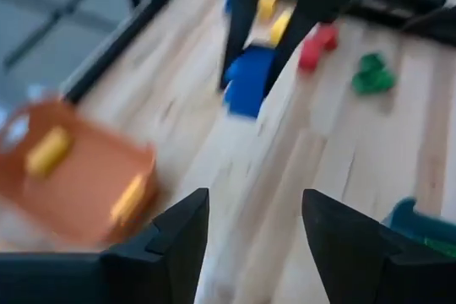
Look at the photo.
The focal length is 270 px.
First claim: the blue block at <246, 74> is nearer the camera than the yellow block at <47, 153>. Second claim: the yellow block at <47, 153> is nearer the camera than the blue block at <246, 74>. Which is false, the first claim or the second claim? the second claim
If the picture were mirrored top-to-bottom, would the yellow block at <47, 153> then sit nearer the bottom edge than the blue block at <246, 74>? no
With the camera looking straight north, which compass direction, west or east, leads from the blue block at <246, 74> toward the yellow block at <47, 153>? west
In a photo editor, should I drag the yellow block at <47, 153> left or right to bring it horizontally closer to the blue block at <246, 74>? right
